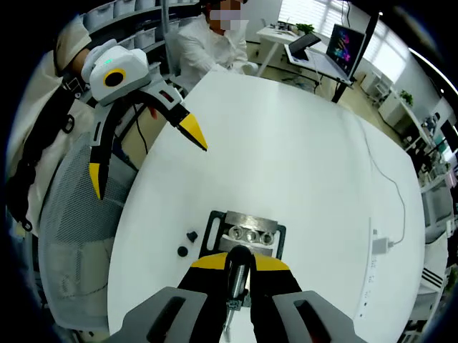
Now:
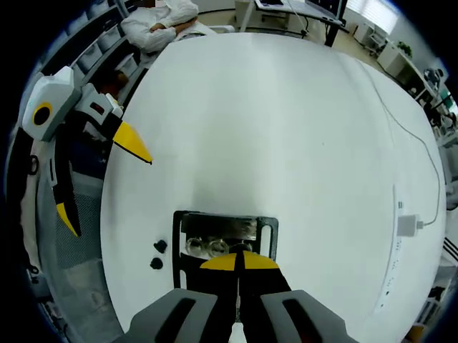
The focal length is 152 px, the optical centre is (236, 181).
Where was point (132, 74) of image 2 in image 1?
hidden
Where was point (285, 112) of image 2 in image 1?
[296, 154]
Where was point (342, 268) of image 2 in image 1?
[328, 271]
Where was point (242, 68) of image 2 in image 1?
[269, 113]
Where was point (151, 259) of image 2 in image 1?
[178, 246]
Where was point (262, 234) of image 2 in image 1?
[274, 235]
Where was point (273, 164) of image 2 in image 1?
[285, 189]
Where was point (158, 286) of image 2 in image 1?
[176, 274]
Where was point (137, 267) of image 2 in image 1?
[158, 254]
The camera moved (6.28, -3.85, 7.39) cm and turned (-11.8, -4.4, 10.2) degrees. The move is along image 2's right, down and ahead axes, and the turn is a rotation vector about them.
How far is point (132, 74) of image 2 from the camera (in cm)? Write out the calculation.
Same point in image 1: hidden, so can't triangulate
Depth ≈ 117.6 cm
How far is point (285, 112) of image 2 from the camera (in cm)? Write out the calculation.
Same point in image 1: (296, 154)
Lens distortion: too large to triangulate
Depth ≈ 21.8 cm
